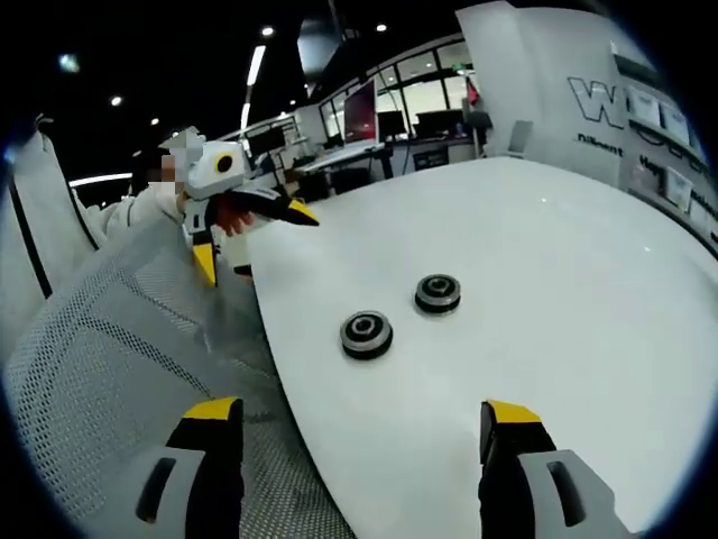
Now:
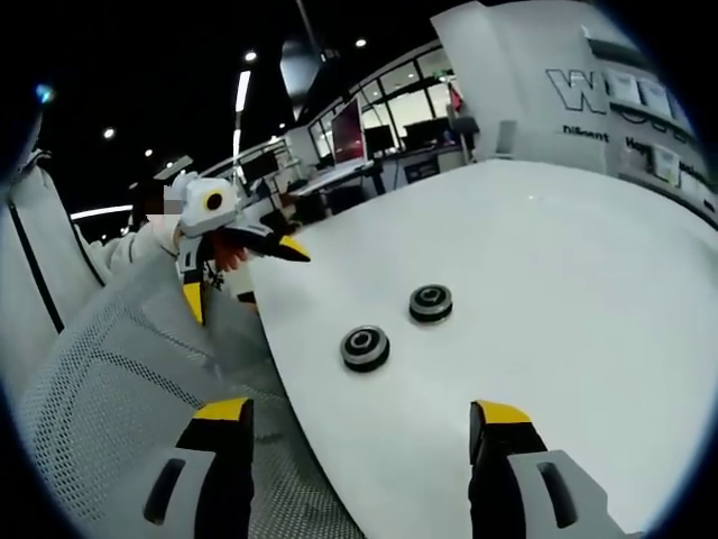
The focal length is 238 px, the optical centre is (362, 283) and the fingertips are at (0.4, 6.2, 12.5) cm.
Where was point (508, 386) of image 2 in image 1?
[515, 386]
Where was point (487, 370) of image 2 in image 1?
[493, 367]
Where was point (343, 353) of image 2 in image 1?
[343, 338]
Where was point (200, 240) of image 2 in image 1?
[207, 203]
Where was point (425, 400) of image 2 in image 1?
[428, 394]
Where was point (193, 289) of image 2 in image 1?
[203, 250]
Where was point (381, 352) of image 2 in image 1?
[384, 341]
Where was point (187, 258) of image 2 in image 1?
[196, 220]
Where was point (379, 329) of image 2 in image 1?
[383, 316]
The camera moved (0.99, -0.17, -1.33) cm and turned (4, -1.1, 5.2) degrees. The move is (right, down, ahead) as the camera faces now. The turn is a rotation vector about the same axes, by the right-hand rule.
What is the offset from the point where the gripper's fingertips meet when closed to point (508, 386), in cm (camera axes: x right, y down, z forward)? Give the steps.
Same point in image 1: (515, 386)
Lens distortion: too large to triangulate
Depth: about 14.0 cm
Right of the camera: about 10.8 cm
Down from the camera: about 7.7 cm
From the fingertips = (right, down, depth) - fingertips = (10.8, 7.7, 14.0) - (0.4, 6.2, 12.5) = (10.4, 1.5, 1.5) cm
Would closing now pinch that exact spot? no
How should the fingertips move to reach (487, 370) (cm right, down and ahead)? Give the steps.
Same point in image 1: (493, 367)
Lens distortion: too large to triangulate
Depth: about 15.9 cm
Right of the camera: about 9.7 cm
Down from the camera: about 6.8 cm
From the fingertips = (right, down, depth) - fingertips = (9.7, 6.8, 15.9) - (0.4, 6.2, 12.5) = (9.3, 0.6, 3.4) cm
Would closing now pinch that exact spot? no
